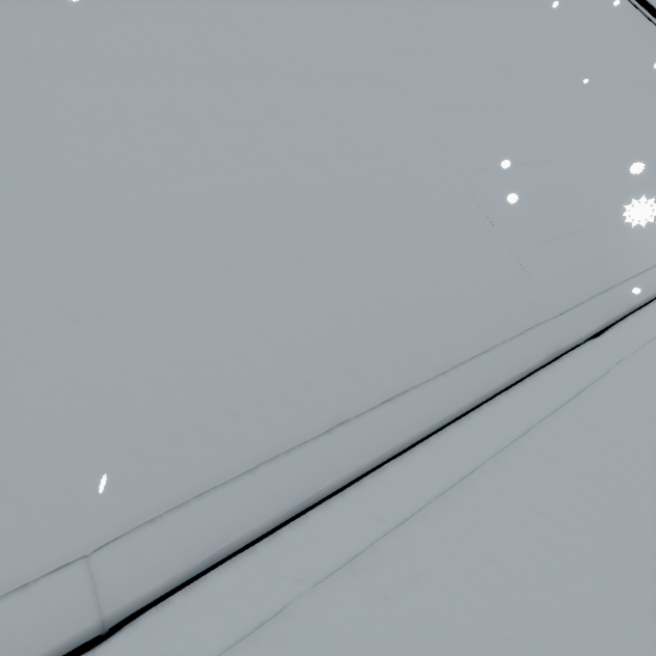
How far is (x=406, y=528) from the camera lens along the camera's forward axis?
2297 millimetres

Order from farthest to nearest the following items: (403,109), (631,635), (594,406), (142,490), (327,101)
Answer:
(403,109) > (327,101) > (594,406) > (631,635) > (142,490)

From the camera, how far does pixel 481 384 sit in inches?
128

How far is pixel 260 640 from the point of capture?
1826 millimetres

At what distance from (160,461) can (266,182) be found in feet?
9.29

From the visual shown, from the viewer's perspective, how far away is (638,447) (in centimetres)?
328

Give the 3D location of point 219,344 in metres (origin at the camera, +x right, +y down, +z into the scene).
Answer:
(-0.88, 0.13, 2.69)

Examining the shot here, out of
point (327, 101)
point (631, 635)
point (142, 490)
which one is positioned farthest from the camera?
point (327, 101)

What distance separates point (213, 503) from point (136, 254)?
6.74 ft

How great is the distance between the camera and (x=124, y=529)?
6.68ft

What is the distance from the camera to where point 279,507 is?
2273 millimetres

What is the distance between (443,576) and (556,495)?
1.27m

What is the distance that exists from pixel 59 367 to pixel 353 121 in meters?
4.36

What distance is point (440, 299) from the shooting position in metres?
3.65

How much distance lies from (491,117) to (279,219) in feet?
15.8

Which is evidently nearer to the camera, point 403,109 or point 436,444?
point 436,444

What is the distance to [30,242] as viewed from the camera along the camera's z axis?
2.56 meters

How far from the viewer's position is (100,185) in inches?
116

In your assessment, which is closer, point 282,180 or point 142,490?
point 142,490

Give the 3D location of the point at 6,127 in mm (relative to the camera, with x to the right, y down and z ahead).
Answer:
(-2815, -1761, 2900)

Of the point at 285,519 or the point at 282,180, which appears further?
the point at 282,180

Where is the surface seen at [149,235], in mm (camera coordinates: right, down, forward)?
(-1559, -814, 2903)

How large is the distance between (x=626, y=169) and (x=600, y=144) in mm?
710
